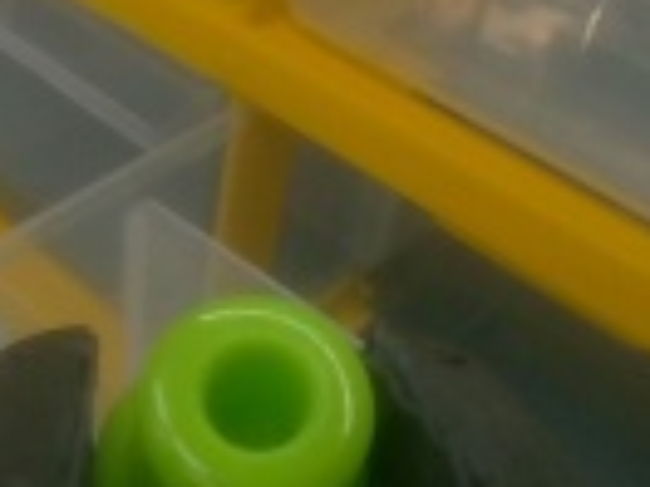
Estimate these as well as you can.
Let me know the depth of point (x=288, y=12). A rough figure will do.
Answer:
185 mm.
Quick check: how far is point (x=563, y=243) from point (x=494, y=248)? A rough figure will do.
Answer:
11 mm.
Depth reading at point (x=563, y=243)? A rough figure will do.
Answer:
160 mm.
Find the depth of point (x=514, y=297). A rough figure will do.
Answer:
181 mm.
Is point (x=169, y=218) or is point (x=17, y=455) the farther one from the camera?
Answer:
Point (x=169, y=218).
Please report the distance between the lens and point (x=494, y=248). A rough figure will do.
Answer:
167 mm.
